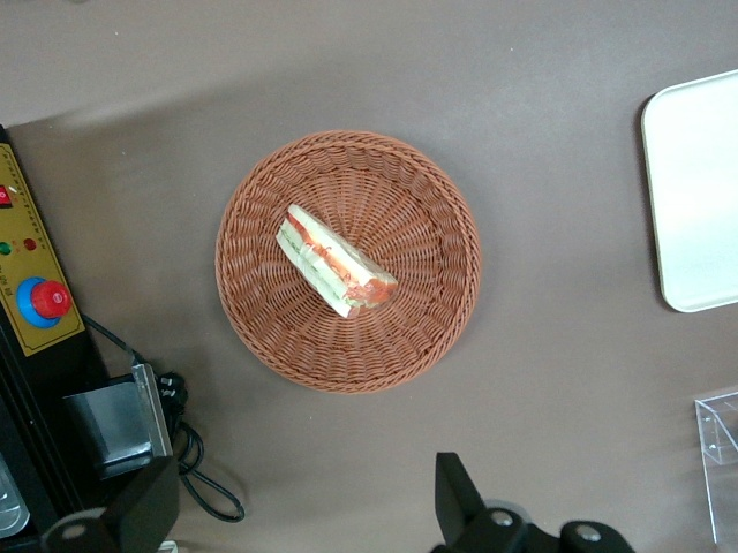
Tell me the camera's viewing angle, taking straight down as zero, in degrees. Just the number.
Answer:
11
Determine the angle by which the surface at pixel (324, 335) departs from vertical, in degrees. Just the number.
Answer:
88
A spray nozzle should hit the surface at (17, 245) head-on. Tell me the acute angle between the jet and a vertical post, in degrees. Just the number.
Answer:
86
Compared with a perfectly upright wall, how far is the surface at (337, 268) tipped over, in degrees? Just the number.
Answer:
49
